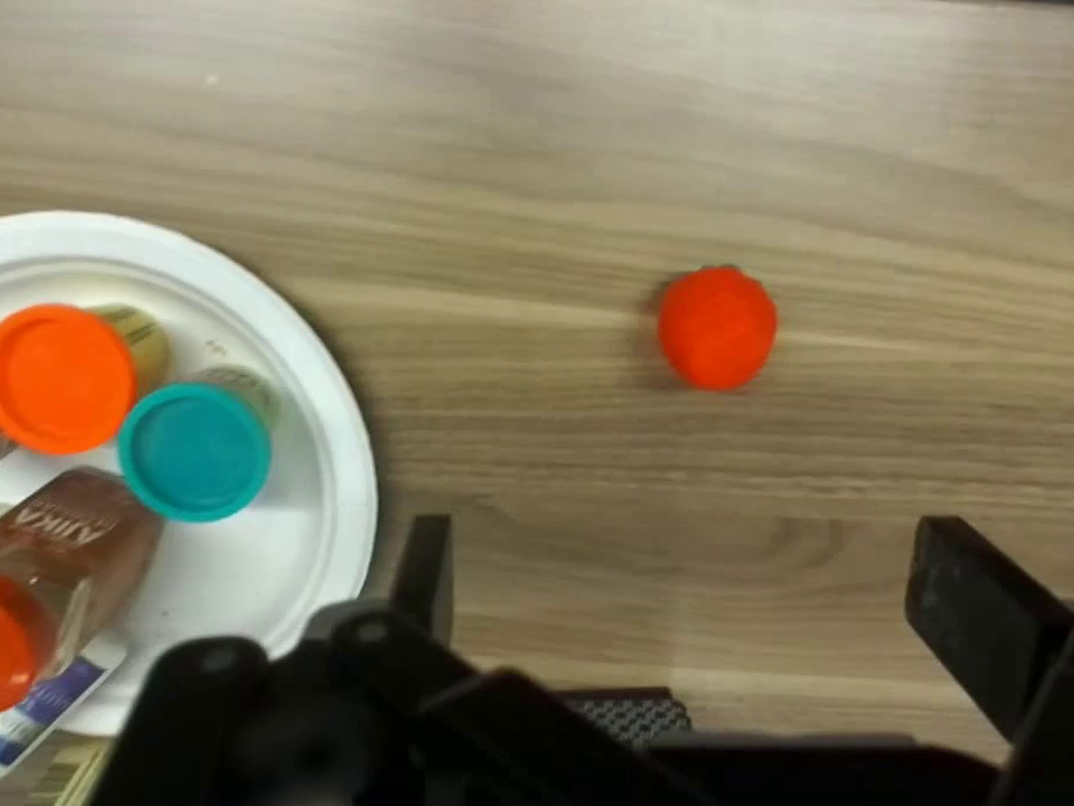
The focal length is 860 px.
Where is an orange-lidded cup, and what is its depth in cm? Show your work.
Position in the image: (57, 380)
Opposite edges: (72, 306), (72, 452)
Size in the image = 452 - 306 = 146 px
True size: about 5.1 cm
Depth = focal length * true size / size in the image = 860 * 5.1 / 146 = 30.0 cm
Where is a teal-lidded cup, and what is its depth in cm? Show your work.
Position in the image: (193, 453)
Opposite edges: (142, 399), (248, 505)
Size in the image = sqrt((248 - 142)^2 + (505 - 399)^2) = 150 px
True size: about 5.0 cm
Depth = focal length * true size / size in the image = 860 * 5.0 / 150 = 28.7 cm
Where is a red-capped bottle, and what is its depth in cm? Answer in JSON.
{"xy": [32, 587], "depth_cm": 27.2}
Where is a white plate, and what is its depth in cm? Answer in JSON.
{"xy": [354, 469], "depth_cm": 34.1}
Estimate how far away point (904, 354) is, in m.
0.351
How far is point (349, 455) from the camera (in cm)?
33.9
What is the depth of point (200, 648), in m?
0.106
